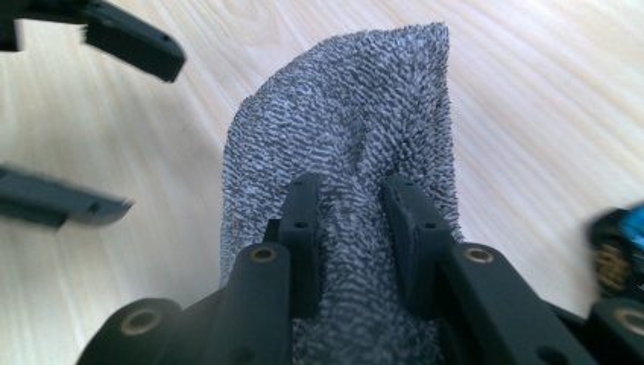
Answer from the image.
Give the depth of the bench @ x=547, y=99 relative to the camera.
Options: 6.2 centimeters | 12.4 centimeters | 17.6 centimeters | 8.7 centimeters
17.6 centimeters

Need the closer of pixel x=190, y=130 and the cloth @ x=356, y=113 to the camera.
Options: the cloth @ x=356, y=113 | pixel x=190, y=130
the cloth @ x=356, y=113

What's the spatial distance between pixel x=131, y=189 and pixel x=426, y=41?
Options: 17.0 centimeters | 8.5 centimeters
17.0 centimeters

